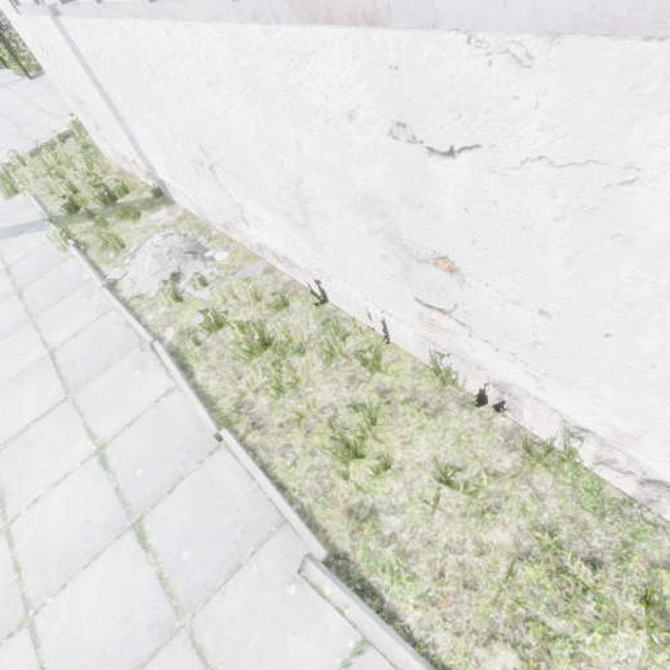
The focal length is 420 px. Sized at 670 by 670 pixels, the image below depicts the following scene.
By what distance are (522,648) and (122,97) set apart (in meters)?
6.94

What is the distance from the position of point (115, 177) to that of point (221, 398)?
6.59m

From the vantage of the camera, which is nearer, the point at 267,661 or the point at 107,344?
the point at 267,661

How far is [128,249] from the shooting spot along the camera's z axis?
21.5 ft

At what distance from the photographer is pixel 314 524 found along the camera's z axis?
328 centimetres

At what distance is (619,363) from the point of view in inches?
84.6

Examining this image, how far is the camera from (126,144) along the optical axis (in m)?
7.02

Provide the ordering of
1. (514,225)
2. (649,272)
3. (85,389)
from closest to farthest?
1. (649,272)
2. (514,225)
3. (85,389)

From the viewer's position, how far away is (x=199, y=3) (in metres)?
2.82

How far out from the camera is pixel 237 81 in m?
3.06

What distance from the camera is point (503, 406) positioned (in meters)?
3.34

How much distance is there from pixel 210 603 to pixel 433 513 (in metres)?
1.79

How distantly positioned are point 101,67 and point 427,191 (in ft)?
17.0

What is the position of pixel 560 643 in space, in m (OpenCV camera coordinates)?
(1.34, 1.83, 2.51)

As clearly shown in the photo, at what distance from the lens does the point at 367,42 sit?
6.46 feet

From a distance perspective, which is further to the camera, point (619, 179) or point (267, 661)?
point (267, 661)

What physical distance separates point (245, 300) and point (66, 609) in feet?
10.6

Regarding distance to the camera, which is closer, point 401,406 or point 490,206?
point 490,206

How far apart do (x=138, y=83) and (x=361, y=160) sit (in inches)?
140

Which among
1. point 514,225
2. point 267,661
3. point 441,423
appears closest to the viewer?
point 514,225

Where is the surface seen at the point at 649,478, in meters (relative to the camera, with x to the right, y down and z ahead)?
(1.93, 0.88, 2.60)

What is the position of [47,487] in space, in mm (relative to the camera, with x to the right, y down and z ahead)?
(-2843, 1507, 4122)

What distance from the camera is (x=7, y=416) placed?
4.85 m
